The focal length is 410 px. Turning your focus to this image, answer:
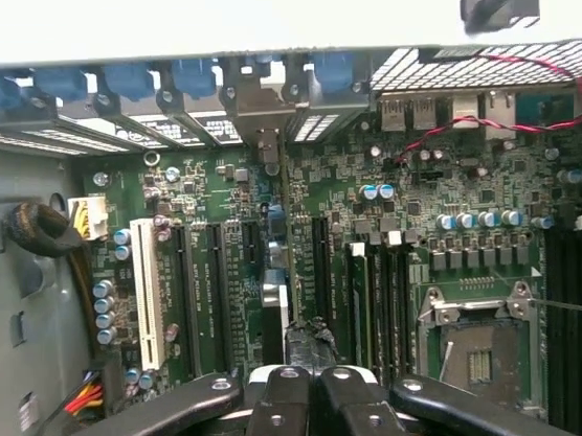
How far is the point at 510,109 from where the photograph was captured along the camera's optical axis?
0.717ft

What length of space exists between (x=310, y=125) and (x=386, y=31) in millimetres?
83

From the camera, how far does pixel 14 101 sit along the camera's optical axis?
125mm

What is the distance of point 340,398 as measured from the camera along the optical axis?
0.320 ft

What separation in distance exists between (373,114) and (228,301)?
13.8 cm

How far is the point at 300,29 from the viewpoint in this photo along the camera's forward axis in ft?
0.302

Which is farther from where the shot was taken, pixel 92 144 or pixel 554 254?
pixel 554 254

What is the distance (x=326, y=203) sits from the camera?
0.808ft

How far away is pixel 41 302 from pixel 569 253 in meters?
0.302

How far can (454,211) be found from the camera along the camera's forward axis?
0.821 feet

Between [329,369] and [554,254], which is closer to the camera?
[329,369]

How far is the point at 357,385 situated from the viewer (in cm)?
10.6

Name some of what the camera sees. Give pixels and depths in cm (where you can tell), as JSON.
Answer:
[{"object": "gpu", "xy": [286, 262]}, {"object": "CPU socket", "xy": [477, 347], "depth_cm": 25.5}]

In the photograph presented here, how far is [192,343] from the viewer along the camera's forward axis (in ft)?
0.802

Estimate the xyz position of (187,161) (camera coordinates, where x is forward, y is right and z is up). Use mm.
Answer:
(241, -60, 33)

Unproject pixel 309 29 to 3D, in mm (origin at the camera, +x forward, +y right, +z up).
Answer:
(92, 4, 42)

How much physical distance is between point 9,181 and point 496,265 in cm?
26.7

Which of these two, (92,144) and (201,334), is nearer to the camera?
(92,144)
